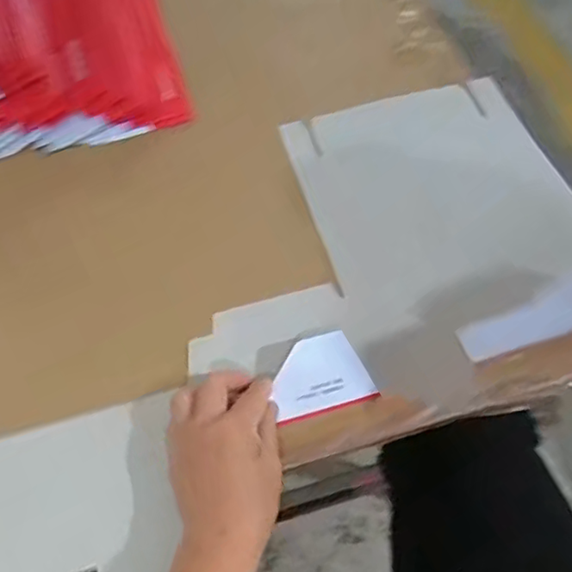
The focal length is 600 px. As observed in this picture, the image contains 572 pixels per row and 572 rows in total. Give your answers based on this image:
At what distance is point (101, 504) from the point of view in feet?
1.595

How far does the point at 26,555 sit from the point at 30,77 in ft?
1.337

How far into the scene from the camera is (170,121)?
60.2cm

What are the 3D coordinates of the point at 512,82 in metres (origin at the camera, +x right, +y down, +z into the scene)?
(0.583, -0.524, 1.534)

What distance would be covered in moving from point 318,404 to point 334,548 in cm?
70.4

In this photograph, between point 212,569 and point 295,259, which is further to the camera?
point 295,259

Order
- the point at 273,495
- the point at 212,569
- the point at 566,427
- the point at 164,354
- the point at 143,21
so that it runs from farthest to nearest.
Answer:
the point at 566,427
the point at 143,21
the point at 164,354
the point at 273,495
the point at 212,569

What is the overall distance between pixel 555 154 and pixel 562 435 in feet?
2.915

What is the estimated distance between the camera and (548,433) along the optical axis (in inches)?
43.83

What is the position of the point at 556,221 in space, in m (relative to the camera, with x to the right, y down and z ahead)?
(0.245, -0.058, 0.539)

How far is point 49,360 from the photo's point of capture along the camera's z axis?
516mm

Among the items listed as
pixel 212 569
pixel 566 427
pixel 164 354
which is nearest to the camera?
pixel 212 569

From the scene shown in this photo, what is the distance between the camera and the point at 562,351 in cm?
48.1

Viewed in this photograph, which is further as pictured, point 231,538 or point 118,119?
point 118,119

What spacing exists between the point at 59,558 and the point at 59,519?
0.028 m

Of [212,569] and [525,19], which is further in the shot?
[525,19]

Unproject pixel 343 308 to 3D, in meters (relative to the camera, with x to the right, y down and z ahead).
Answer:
(0.048, 0.019, 0.504)

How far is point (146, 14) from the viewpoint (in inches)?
25.40

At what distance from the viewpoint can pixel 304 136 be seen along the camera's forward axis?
58.5cm

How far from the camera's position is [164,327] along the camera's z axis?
0.544 meters

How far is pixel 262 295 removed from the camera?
21.05 inches

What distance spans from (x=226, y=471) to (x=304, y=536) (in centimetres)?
75.9

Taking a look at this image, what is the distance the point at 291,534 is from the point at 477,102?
0.798 m
